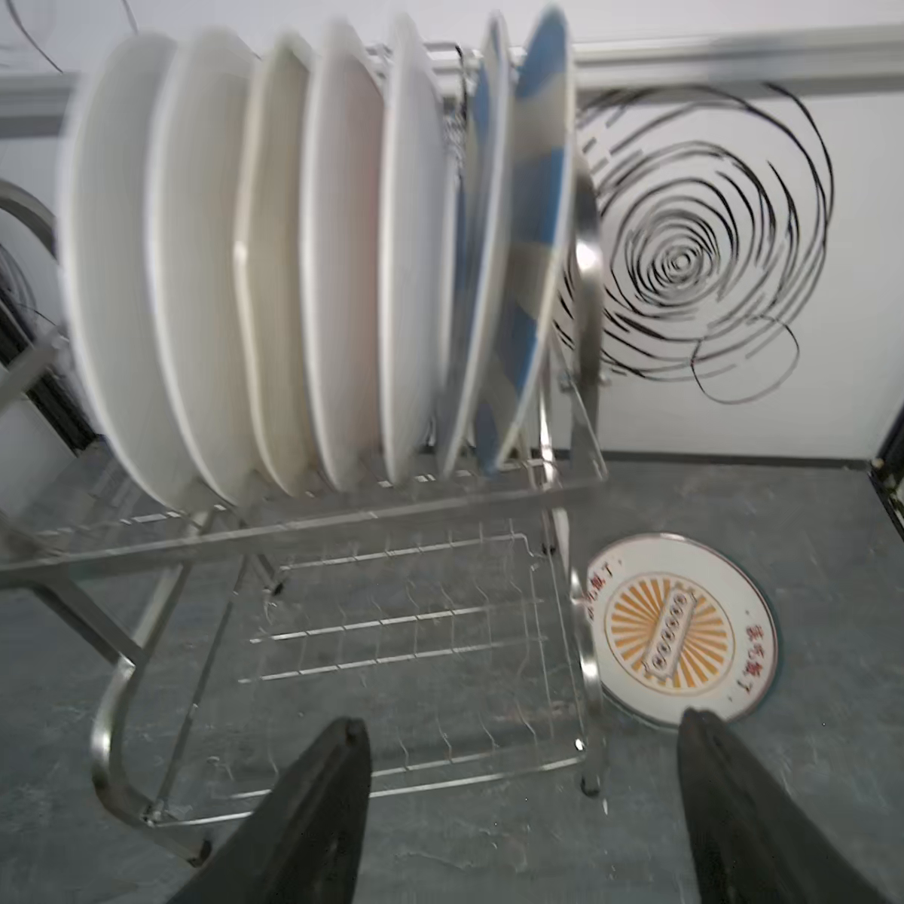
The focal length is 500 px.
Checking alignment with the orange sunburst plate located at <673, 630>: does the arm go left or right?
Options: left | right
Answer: right
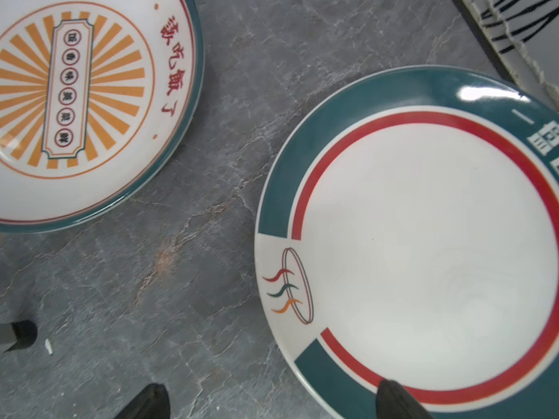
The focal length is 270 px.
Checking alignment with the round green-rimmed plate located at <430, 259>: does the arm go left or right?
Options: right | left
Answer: right
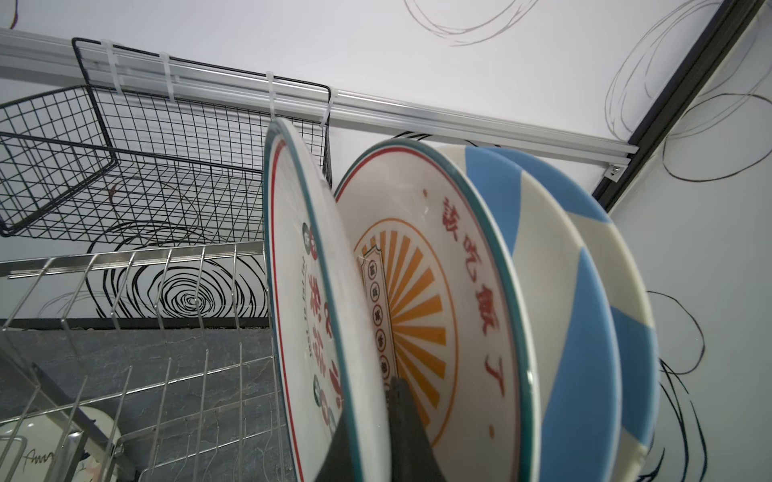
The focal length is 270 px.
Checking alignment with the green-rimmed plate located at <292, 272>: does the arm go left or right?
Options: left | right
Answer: left
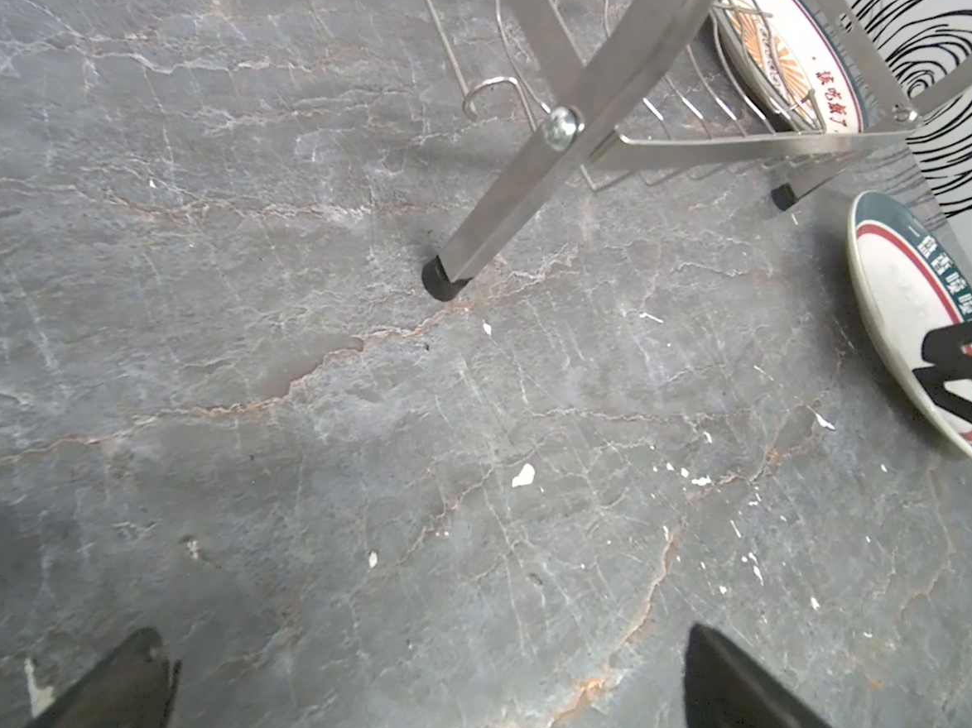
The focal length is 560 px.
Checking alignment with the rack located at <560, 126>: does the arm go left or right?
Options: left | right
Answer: right
